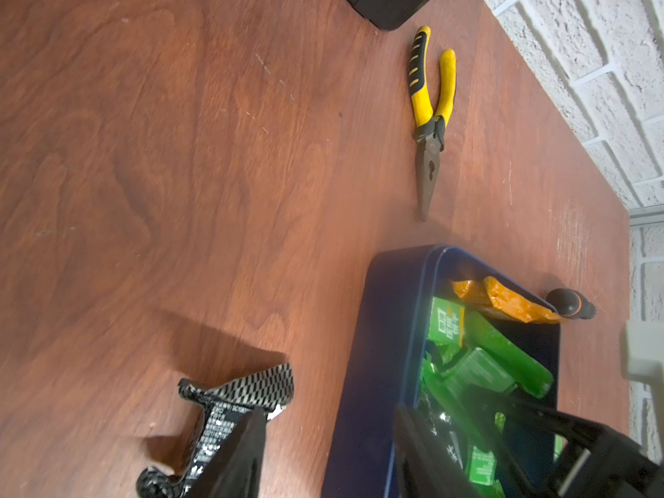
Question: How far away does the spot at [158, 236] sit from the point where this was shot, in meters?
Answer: 0.149m

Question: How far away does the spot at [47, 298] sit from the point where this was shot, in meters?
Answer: 0.124m

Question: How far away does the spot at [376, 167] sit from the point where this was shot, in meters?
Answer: 0.234m

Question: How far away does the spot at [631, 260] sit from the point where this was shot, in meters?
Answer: 0.668m

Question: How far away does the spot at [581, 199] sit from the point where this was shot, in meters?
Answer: 0.503m

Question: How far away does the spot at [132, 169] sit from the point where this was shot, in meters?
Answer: 0.146m

